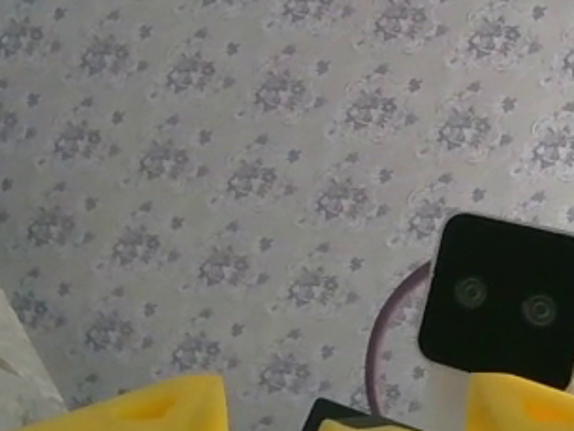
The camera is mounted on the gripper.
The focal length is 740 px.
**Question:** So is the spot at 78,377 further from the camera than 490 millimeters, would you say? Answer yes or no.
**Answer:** Yes.

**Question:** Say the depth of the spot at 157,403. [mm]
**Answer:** 84

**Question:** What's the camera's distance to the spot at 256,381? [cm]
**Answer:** 71.9

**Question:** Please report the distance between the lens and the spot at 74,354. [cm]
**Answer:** 74.4

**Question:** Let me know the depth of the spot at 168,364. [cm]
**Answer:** 73.1

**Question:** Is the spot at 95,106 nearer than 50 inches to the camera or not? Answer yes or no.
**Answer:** Yes.

